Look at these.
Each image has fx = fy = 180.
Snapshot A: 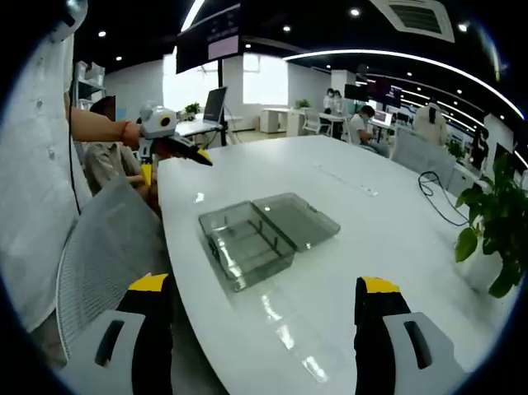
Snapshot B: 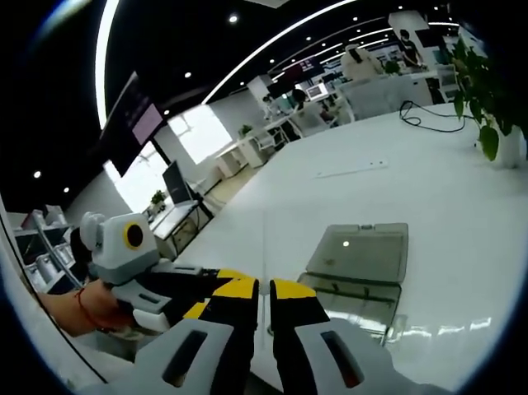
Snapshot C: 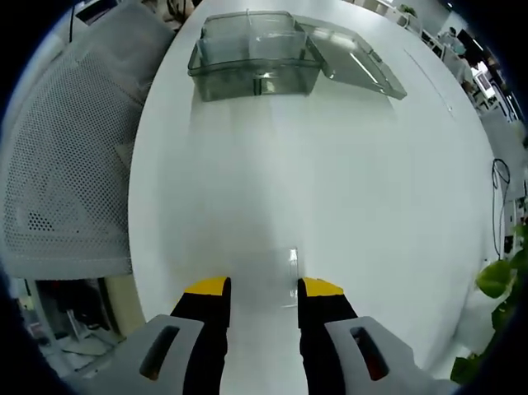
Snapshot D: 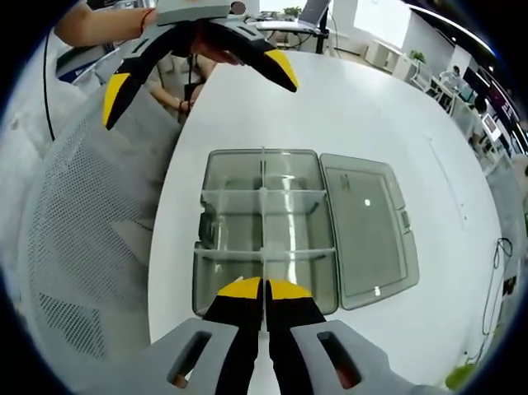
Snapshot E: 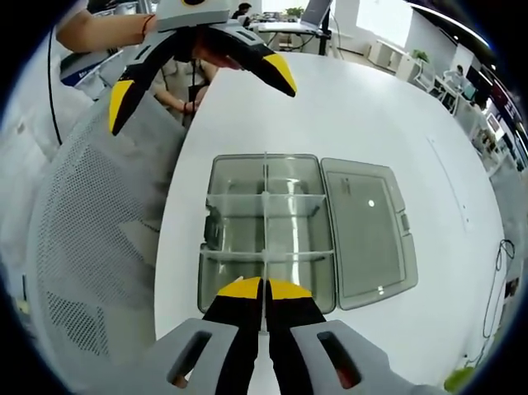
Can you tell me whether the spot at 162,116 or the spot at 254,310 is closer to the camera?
Closer: the spot at 254,310
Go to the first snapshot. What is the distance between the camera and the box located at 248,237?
That's 34.0 centimeters.
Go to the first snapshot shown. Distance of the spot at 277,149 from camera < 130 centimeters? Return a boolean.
true
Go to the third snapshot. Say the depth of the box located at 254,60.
About 10.1 centimeters.
